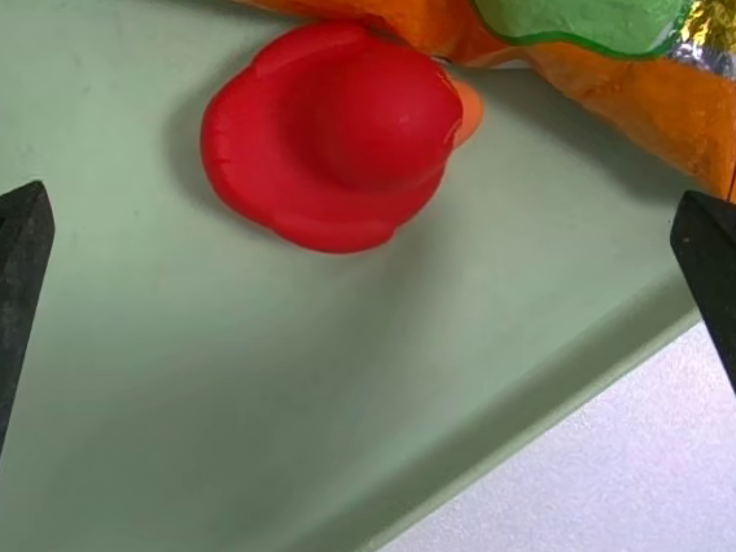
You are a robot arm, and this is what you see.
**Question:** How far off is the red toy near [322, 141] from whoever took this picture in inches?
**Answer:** 6.0 inches

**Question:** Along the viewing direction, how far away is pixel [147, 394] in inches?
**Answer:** 7.1 inches

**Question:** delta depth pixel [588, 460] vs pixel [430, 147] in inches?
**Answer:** 1.9 inches

